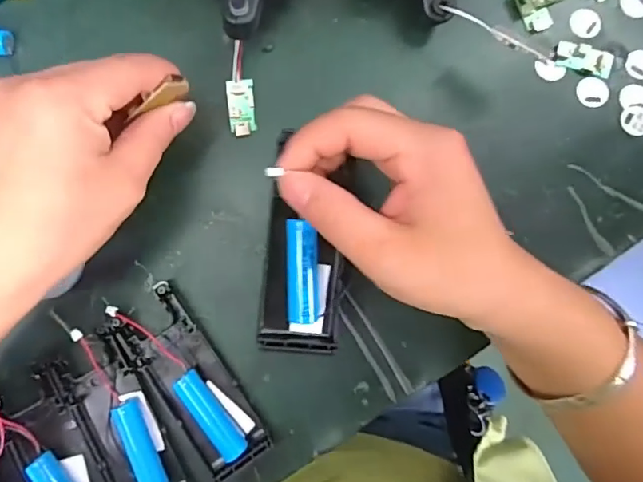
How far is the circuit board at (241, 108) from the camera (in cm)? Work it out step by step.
Opposite edges: (238, 79), (243, 137)
Actual span: about 3.3 cm
Span in pixels = sqrt((243 - 238)^2 + (137 - 79)^2) = 58 px
Focal length: about 520 px
Depth = focal length * actual span / span in pixels = 520 * 3.3 / 58 = 29.6 cm
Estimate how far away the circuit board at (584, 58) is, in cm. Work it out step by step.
Opposite edges: (554, 49), (613, 67)
Actual span: about 3.5 cm
Span in pixels = sqrt((613 - 554)^2 + (67 - 49)^2) = 62 px
Depth = focal length * actual span / span in pixels = 520 * 3.5 / 62 = 29.4 cm
